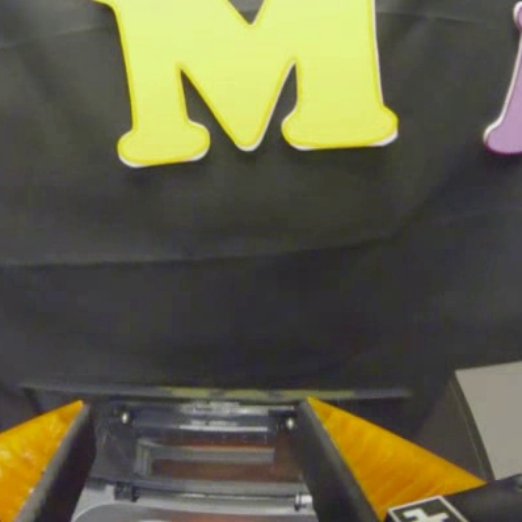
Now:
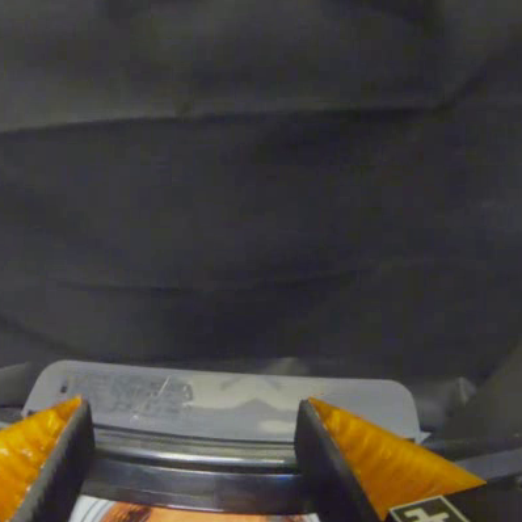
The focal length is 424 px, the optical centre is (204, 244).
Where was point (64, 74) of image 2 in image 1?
[97, 224]
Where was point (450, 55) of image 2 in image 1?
[399, 196]
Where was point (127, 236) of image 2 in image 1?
[146, 343]
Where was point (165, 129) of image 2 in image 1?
[176, 267]
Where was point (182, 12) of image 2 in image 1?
[187, 178]
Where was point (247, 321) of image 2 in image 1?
hidden
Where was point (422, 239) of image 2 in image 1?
[385, 335]
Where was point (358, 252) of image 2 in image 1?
[332, 349]
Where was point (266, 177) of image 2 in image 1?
[254, 300]
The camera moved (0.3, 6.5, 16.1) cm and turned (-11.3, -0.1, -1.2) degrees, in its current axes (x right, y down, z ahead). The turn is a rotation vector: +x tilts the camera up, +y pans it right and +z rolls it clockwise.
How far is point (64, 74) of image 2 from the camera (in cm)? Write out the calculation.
Same point in image 1: (97, 224)
Lens distortion: too large to triangulate
Estimated depth: about 41.3 cm
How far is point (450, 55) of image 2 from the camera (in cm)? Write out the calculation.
Same point in image 1: (399, 196)
Lens distortion: too large to triangulate
Estimated depth: about 37.4 cm
